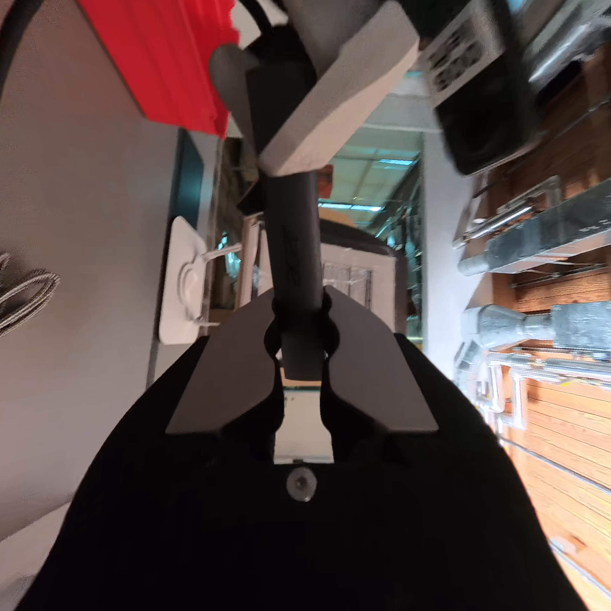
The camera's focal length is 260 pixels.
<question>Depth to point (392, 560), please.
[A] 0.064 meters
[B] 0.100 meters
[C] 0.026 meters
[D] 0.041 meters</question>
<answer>D</answer>
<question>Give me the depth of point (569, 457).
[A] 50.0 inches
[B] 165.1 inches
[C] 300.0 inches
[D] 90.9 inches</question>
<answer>D</answer>
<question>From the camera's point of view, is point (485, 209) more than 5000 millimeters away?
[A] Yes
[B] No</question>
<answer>B</answer>
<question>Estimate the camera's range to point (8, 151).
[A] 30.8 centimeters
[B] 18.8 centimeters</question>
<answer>B</answer>
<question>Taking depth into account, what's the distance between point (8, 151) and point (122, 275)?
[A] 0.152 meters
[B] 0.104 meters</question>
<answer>A</answer>
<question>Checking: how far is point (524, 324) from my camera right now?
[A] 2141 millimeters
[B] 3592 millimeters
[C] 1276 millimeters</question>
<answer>A</answer>
